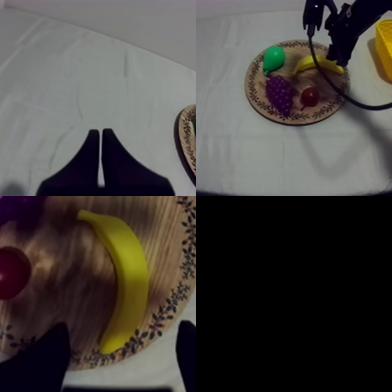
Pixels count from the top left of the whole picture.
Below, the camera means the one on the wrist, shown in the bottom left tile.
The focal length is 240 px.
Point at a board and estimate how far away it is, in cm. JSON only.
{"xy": [67, 250], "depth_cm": 23.7}
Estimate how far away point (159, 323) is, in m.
0.265
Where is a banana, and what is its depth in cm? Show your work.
Location: (126, 277)
Edges: (109, 216), (128, 341)
Size in the image = sqrt((128 - 109)^2 + (341 - 216)^2) = 126 px
Actual size: about 12.6 cm
Depth = focal length * actual size / size in the image = 240 * 12.6 / 126 = 24.0 cm
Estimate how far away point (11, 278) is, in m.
0.185
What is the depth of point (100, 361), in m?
0.246
